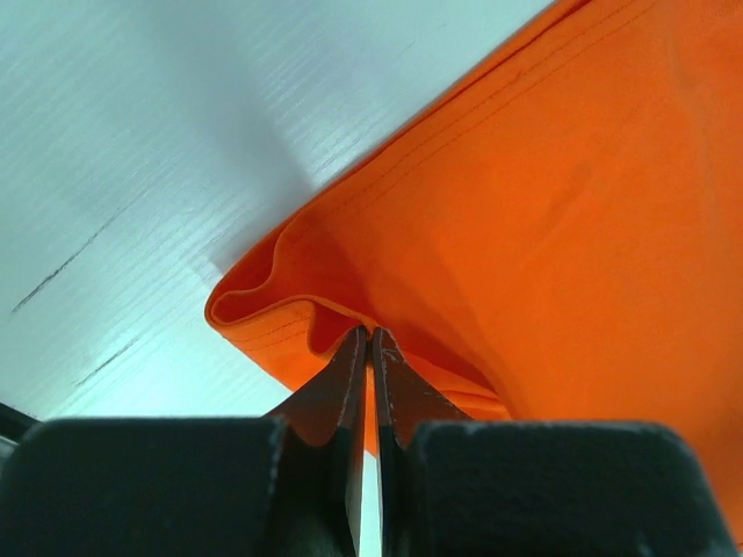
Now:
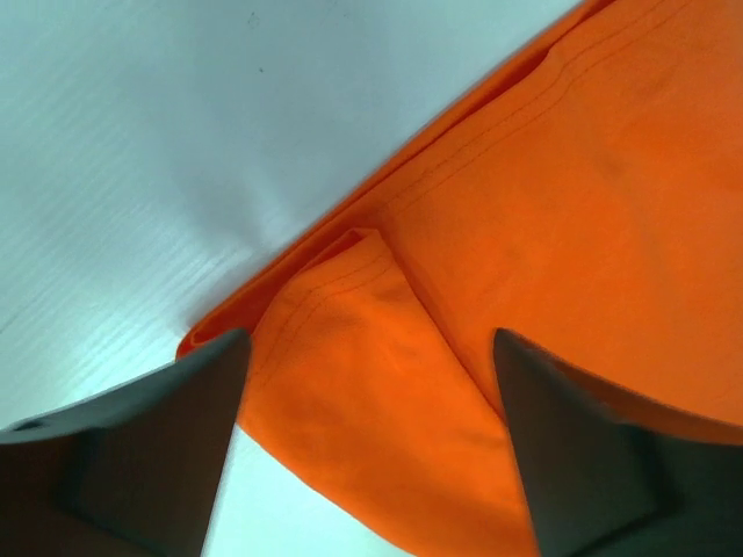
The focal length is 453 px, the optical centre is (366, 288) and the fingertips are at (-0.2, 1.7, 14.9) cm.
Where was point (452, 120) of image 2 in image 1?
[551, 20]
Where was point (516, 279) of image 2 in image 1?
[585, 192]
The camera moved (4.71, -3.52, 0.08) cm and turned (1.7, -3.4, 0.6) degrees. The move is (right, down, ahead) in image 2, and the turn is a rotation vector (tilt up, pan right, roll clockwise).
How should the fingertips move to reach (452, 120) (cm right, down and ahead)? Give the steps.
Same point in image 1: (551, 20)
Lens distortion: small
Without the rotation = (551, 20) rotated by (-1.7, 3.4, -0.6) degrees = (577, 29)
Parallax in x = 577 − 452 = 125 px
Pixels from centre = 577 − 366 = 211 px
Depth = (focal length × move right − pixels from centre × move ahead) / parallax = (453 × 4.71 − 211 × 0.08) / 125 = (2133.63 − 16.88) / 125 = 2116.75 / 125 = 16.9 cm
Right of the camera ≈ 3.3 cm
Down from the camera ≈ -6.4 cm
Offset = (right, down, depth) − fingertips = (3.3, -6.4, 16.9) − (-0.2, 1.7, 14.9) = (3.5, -8.1, 2.0) cm
Between the fingers? no
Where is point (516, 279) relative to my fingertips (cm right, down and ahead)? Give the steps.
Same point in image 1: (585, 192)
Lens distortion: small
Without the rotation = (585, 192) rotated by (-1.7, 3.4, -0.6) degrees = (617, 201)
Parallax in x = 617 − 516 = 101 px
Pixels from centre = 617 − 366 = 251 px
Depth = (focal length × move right − pixels from centre × move ahead) / parallax = (453 × 4.71 − 251 × 0.08) / 101 = (2133.63 − 20.08) / 101 = 2113.55 / 101 = 20.9 cm
Right of the camera = (x − centre x) × depth / focal length = (516 − 366) × 20.9 / 453 = 6.9 cm
Down from the camera = (y − centre y) × depth / focal length = (279 − 288) × 20.9 / 453 = -0.4 cm
Offset = (right, down, depth) − fingertips = (6.9, -0.4, 20.9) − (-0.2, 1.7, 14.9) = (7.1, -2.1, 6.0) cm
Between the fingers? no
